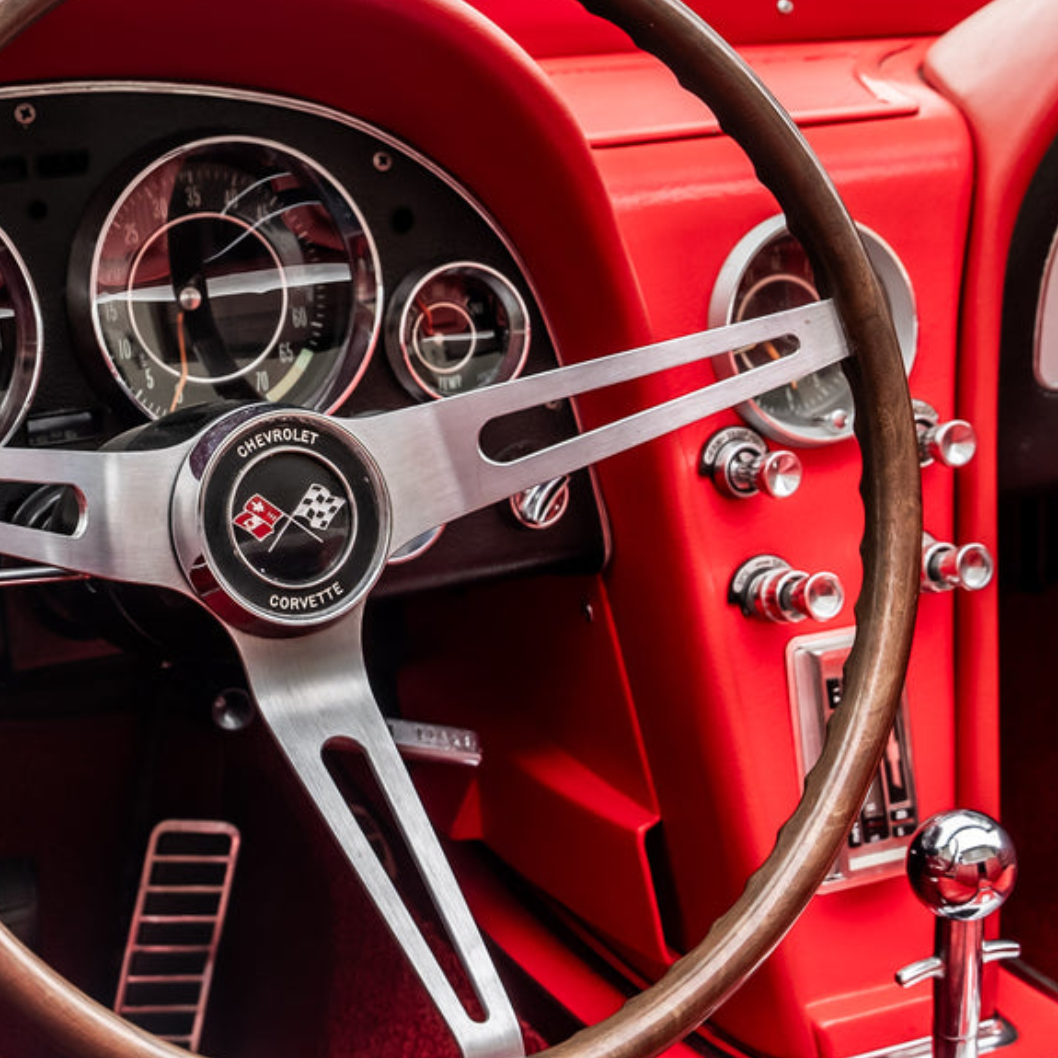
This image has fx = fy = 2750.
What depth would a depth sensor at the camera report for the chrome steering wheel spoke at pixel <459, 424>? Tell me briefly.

The chrome steering wheel spoke at pixel <459, 424> sits about 914 mm away.

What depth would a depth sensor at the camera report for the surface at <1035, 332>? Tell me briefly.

The surface at <1035, 332> sits about 1113 mm away.

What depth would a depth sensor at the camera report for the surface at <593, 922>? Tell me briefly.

The surface at <593, 922> sits about 1158 mm away.

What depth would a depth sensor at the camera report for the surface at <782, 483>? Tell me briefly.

The surface at <782, 483> sits about 1024 mm away.

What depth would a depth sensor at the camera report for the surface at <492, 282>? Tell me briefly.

The surface at <492, 282> sits about 1033 mm away.

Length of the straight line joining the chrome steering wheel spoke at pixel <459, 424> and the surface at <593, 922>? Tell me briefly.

Straight line: 320 mm.

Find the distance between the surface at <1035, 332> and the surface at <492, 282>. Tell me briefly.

It comes to 236 mm.

